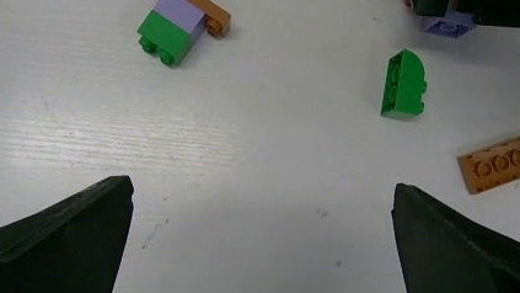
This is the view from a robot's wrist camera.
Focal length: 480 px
Starting at the purple brick at 182,12 in the picture, would you move down or up to reach the green brick at 406,84?
down
Which way along the image's horizontal axis does the purple brick at 182,12 need to go to meet the green brick at 406,84? Reply with left or right.
right
